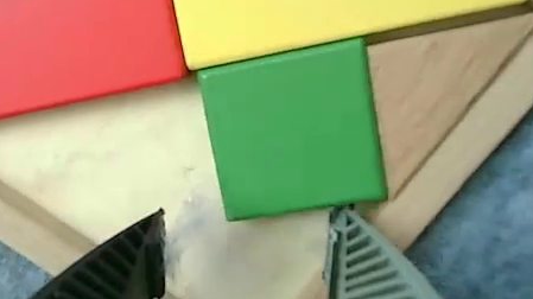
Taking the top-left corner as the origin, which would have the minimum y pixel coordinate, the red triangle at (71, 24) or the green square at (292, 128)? the red triangle
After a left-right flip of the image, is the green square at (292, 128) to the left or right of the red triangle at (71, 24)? left
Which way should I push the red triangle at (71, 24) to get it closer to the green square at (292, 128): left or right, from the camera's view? right
